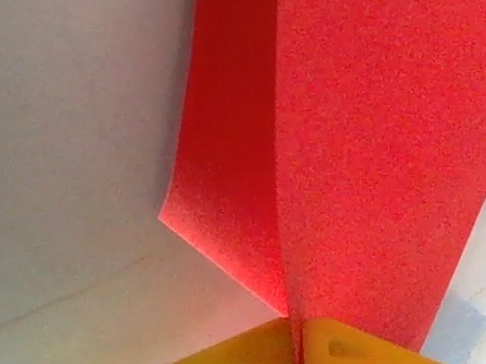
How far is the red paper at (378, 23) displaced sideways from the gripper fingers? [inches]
right 0.4 inches
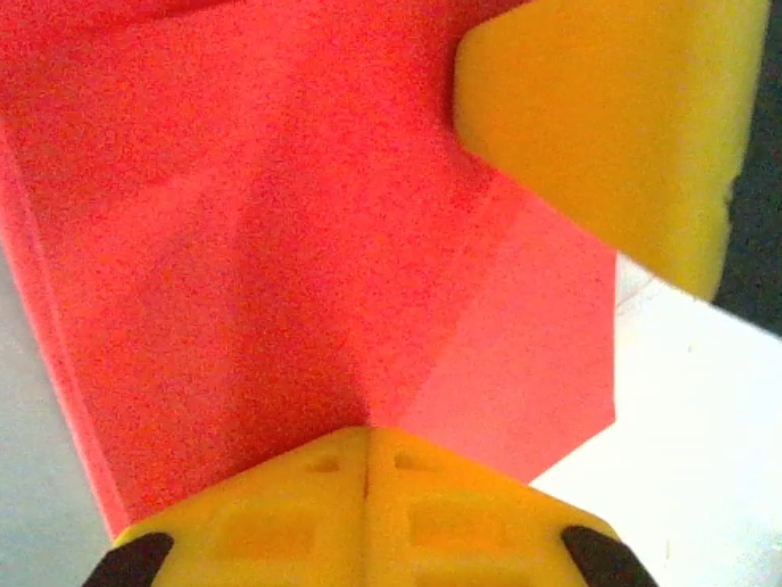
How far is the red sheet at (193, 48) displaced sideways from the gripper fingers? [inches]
left 0.7 inches
